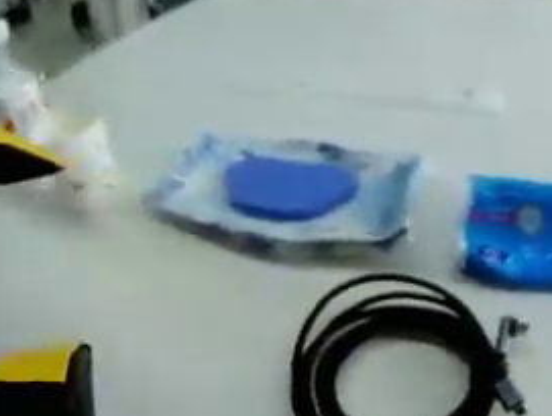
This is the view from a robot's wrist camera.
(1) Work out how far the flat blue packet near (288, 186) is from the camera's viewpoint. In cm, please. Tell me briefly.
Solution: 33.5 centimetres, roughly.
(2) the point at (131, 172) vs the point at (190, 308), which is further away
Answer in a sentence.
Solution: The point at (131, 172), it's more distant.
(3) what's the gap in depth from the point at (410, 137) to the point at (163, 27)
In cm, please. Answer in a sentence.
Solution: The point at (163, 27) is farther by 47.0 centimetres.
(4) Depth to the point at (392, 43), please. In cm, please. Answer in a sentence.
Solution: The point at (392, 43) sits about 57.5 centimetres away.
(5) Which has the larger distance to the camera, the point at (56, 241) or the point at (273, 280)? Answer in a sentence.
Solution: That would be the point at (56, 241).
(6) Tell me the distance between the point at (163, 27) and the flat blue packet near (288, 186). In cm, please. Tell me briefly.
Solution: Estimated: 68.2 centimetres.
